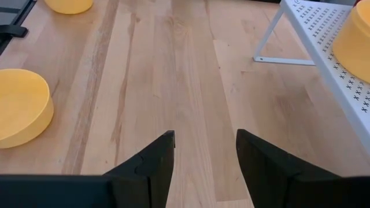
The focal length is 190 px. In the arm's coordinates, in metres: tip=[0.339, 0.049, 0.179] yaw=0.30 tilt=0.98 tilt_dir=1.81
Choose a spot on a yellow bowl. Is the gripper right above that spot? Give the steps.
Yellow bowl: at (23, 107)
Going straight down, the gripper lands at: (181, 195)
Error right in the image: about -0.248 m
Error up in the image: about 0.114 m
Image right, in the arm's axes = (cos(yaw), sin(yaw)) = (cos(0.30), sin(0.30)) = (0.955, 0.296)
Image up, in the arm's axes = (-sin(yaw), cos(yaw)) = (-0.296, 0.955)
Move = error right * image right + error up * image up = -0.248 * (0.955, 0.296) + 0.114 * (-0.296, 0.955) = (-0.271, 0.035) m
Target = tip + move = (0.339, 0.049) + (-0.271, 0.035) = (0.068, 0.084) m
Length of the move = sqrt((-0.271)^2 + 0.035^2) = 0.273 m
Lined up (within 0.02 m)? 0.273 >= 0.02, so no
